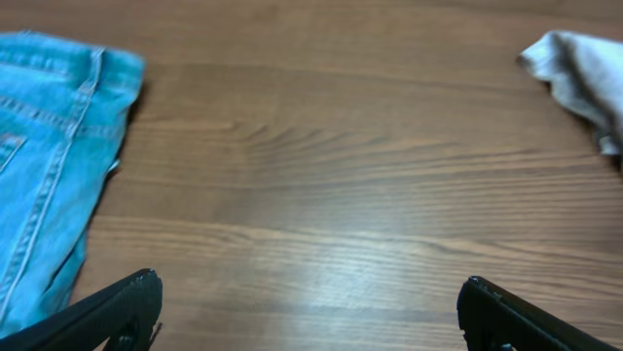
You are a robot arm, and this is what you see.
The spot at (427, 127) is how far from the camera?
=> 38.7 cm
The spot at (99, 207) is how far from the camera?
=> 31.3 cm
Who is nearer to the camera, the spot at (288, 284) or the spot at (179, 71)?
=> the spot at (288, 284)
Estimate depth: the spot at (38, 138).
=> 29.4 cm
